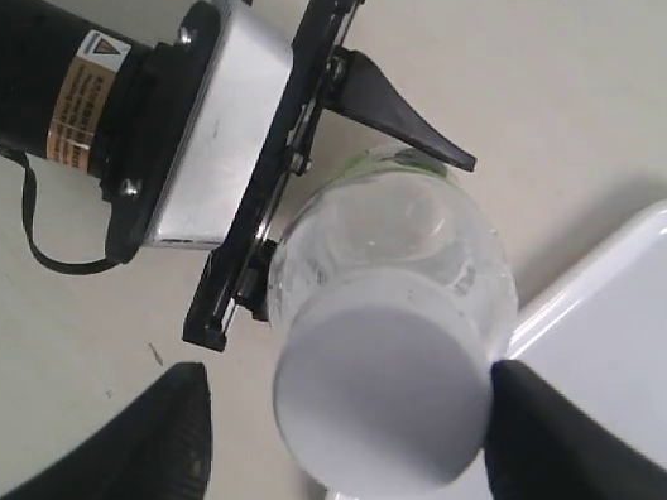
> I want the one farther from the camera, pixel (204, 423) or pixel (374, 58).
pixel (374, 58)
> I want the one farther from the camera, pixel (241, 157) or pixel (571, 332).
pixel (571, 332)
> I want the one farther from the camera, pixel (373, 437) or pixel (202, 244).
pixel (202, 244)
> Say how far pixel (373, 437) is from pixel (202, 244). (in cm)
approx. 9.8 cm
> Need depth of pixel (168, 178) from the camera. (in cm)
approx. 17.5 cm
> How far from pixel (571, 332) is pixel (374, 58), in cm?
approx. 18.0 cm
